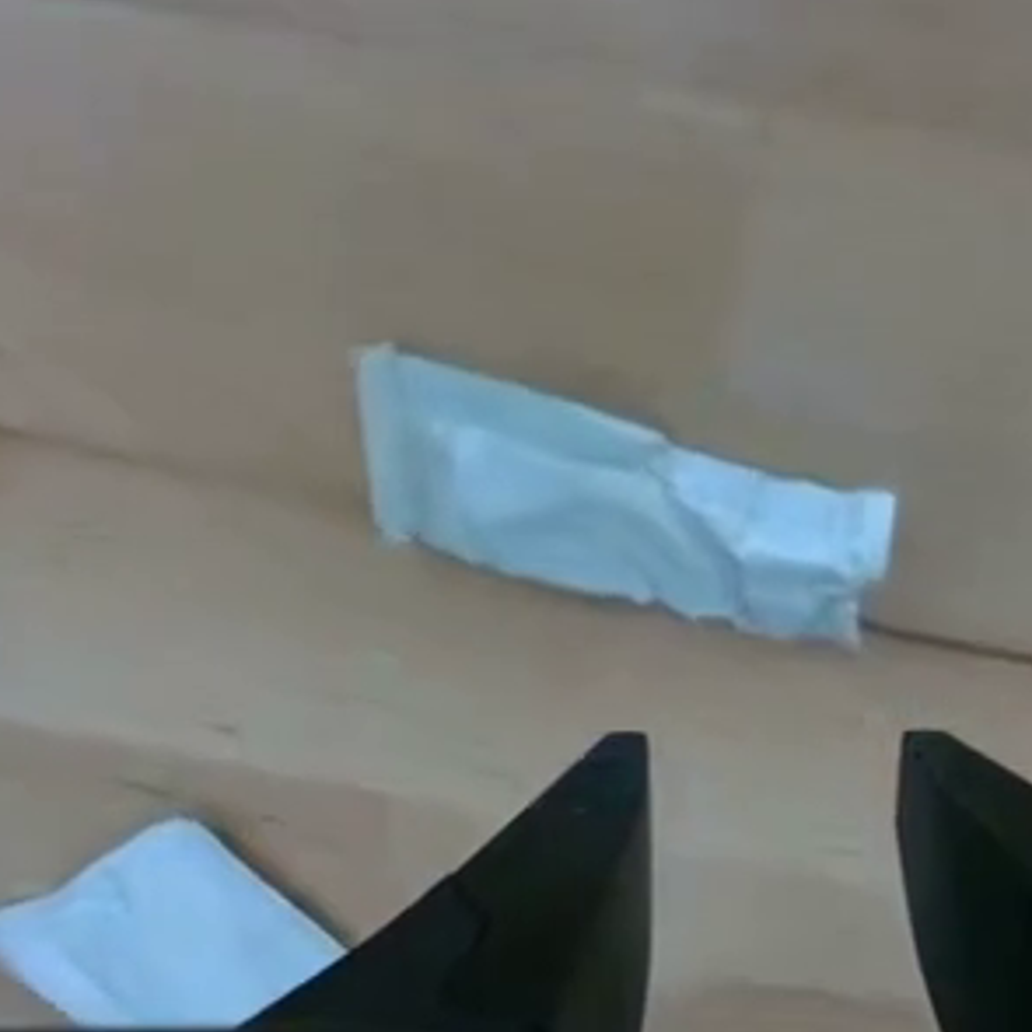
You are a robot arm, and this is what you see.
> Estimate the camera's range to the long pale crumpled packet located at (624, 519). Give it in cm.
11.8 centimeters
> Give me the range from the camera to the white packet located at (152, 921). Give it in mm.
172 millimeters
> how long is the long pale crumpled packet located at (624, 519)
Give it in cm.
5.6 centimeters
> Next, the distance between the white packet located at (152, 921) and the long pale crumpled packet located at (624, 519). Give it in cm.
10.8 centimeters
